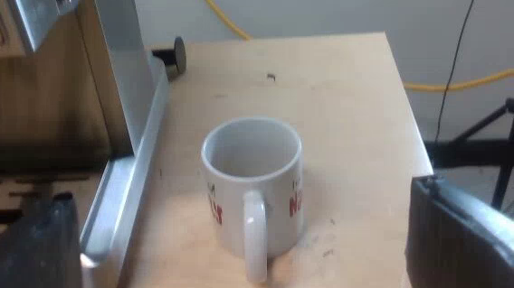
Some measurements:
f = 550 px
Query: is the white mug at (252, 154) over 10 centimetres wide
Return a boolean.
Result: false
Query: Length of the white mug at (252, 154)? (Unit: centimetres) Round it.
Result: 14 centimetres
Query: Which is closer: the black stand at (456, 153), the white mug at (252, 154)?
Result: the white mug
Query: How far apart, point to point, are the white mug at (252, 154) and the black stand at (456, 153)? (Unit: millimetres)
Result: 1127 millimetres
